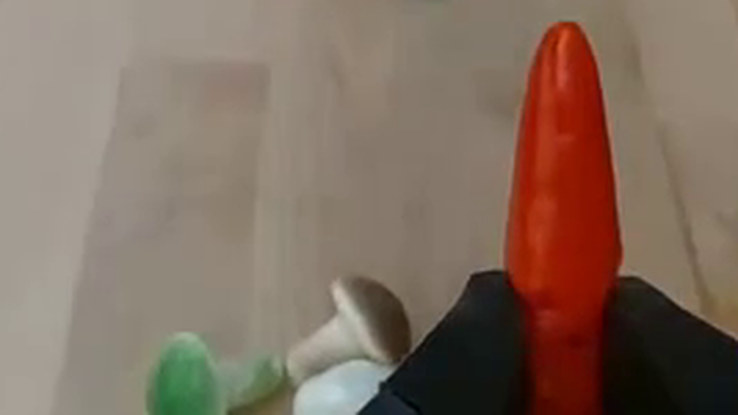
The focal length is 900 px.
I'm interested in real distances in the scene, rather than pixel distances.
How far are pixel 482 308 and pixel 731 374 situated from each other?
0.090 ft

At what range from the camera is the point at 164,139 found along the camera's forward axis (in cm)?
30.1

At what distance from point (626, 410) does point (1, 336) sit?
211 millimetres

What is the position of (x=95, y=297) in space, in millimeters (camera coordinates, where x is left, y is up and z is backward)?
(77, -25, -267)

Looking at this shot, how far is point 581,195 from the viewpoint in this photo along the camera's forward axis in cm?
9.8

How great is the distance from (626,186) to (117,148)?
169 mm

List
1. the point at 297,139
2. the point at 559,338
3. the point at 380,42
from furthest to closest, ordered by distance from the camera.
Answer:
1. the point at 380,42
2. the point at 297,139
3. the point at 559,338

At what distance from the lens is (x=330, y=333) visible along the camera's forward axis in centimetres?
24.5

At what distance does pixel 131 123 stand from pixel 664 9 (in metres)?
0.21

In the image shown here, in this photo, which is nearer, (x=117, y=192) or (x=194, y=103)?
(x=117, y=192)

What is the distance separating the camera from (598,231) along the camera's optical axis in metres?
0.10

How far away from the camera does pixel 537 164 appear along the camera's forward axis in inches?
3.93

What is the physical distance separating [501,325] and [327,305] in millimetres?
183

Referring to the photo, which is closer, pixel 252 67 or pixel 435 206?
pixel 435 206

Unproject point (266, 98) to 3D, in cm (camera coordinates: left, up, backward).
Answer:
(3.4, 3.8, -31.3)

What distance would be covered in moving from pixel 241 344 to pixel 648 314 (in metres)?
0.18

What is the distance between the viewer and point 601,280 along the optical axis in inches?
3.83

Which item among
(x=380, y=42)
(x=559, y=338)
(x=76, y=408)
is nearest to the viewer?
(x=559, y=338)

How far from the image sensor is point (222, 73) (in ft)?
1.04

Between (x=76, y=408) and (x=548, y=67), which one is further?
(x=76, y=408)

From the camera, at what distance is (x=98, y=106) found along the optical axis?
12.06 inches

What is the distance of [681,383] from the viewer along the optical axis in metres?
0.07

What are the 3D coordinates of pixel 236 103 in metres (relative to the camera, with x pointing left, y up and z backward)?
(0.044, 0.035, -0.311)
